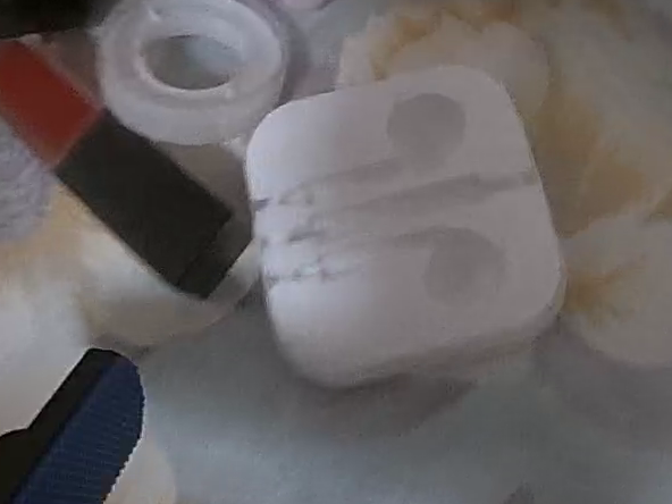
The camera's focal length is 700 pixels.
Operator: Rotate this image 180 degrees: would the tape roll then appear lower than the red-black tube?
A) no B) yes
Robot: B
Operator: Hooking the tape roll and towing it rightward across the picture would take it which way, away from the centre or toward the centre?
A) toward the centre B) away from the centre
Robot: A
